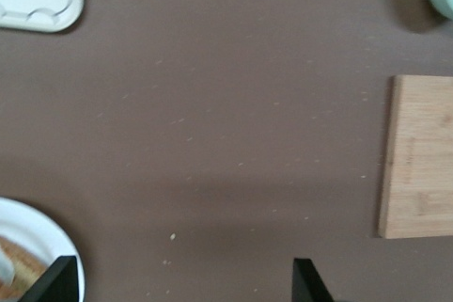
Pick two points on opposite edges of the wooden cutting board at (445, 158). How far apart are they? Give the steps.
Physical size ≈ 23.6 cm
Edges: (445, 77), (445, 234)
Apparent size = 234 - 77 = 157 px
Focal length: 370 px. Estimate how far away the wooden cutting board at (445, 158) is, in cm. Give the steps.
Distance = focal length * physical size / apparent size = 370 * 23.6 / 157 = 55.6 cm
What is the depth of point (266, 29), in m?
0.465
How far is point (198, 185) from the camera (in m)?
0.478
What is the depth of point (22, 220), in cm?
41.9
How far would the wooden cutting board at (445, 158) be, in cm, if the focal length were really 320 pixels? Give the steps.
Distance = focal length * physical size / apparent size = 320 * 23.6 / 157 = 48.1 cm
